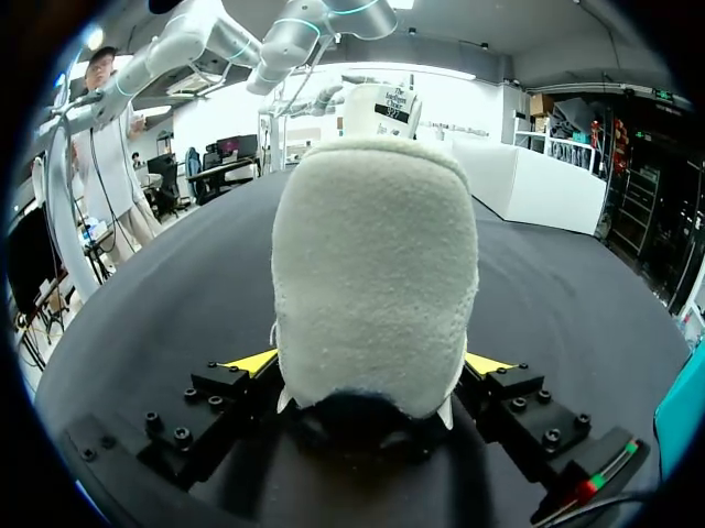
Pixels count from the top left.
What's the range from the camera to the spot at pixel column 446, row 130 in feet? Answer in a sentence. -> It's 11 ft away.
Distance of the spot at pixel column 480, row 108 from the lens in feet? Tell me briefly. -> Somewhere near 11 ft.
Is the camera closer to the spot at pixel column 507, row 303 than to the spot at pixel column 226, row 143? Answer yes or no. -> Yes
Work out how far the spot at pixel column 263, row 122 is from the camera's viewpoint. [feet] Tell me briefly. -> Around 5 ft.
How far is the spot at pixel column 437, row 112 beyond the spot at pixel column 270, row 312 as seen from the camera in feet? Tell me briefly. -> Around 12 ft, I think.
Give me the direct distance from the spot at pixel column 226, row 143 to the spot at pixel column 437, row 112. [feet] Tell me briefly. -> Roughly 15 ft in a straight line.
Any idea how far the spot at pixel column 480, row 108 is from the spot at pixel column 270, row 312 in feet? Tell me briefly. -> Roughly 17 ft in a straight line.
